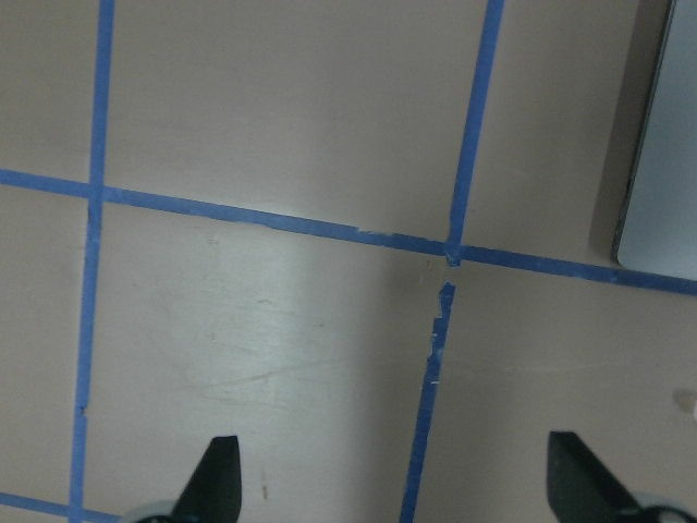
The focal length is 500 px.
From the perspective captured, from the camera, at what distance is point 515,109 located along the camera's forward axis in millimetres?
313

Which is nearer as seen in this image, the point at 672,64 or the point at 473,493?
the point at 672,64

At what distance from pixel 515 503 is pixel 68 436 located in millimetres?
324

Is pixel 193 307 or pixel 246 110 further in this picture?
pixel 193 307

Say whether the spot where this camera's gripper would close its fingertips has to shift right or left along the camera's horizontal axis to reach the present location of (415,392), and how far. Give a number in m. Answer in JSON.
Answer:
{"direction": "right", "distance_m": 0.031}

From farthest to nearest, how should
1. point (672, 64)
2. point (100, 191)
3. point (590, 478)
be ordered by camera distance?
point (100, 191), point (672, 64), point (590, 478)

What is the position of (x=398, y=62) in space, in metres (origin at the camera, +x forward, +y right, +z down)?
(0.313, 0.029, -0.125)

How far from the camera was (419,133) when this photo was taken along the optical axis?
31.9 cm

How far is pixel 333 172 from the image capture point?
1.070ft

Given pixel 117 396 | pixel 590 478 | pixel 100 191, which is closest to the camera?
pixel 590 478

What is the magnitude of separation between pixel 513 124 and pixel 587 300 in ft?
0.40

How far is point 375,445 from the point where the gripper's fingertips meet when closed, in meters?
0.20

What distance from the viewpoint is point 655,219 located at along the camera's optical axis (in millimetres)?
311

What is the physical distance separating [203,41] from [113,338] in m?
0.21

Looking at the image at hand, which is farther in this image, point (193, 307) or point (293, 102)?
point (193, 307)

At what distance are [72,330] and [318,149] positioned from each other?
0.21 metres

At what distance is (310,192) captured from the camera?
329 millimetres

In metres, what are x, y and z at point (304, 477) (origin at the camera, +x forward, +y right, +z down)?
(0.360, -0.034, 0.153)

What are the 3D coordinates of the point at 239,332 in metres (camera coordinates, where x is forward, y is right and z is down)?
(0.347, -0.077, 0.048)

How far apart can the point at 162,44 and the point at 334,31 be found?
11.0 cm

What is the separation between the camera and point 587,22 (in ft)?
0.99

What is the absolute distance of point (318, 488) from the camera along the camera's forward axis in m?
0.36

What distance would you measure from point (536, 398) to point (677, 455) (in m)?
0.10

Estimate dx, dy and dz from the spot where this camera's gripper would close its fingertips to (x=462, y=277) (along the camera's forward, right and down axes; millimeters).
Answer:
(171, 60, -48)

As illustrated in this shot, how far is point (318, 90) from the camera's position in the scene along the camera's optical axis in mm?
319

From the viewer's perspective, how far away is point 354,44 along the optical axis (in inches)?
12.33

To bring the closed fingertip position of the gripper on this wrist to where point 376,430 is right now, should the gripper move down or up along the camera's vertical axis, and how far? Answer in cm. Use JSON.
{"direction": "down", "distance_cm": 5.9}
